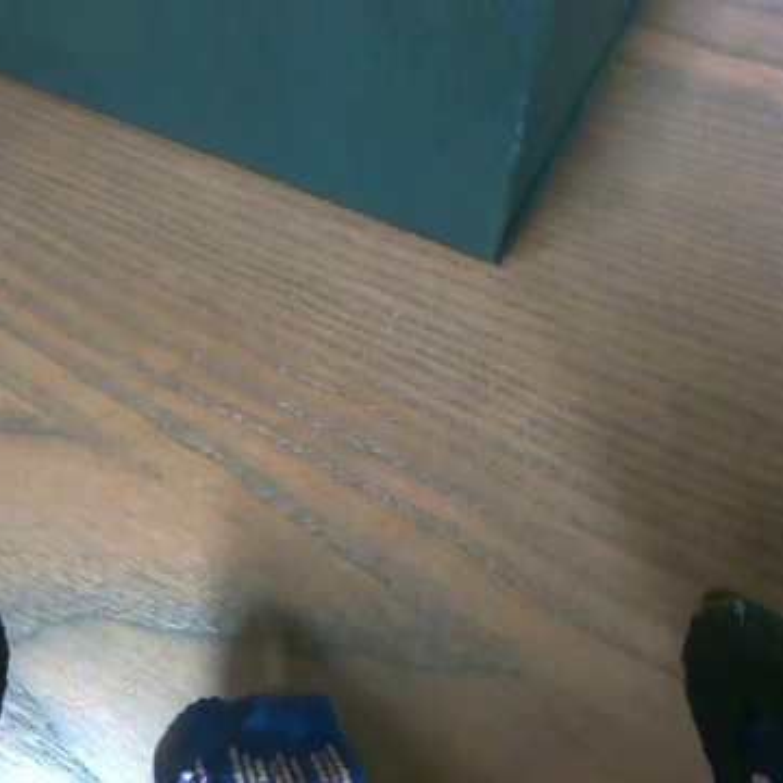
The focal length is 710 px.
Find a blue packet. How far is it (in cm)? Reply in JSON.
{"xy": [255, 738], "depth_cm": 11.9}
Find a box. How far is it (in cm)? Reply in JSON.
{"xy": [401, 105], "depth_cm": 15.2}
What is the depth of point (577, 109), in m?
0.208
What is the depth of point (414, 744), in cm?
13.5
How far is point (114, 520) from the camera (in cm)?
15.9
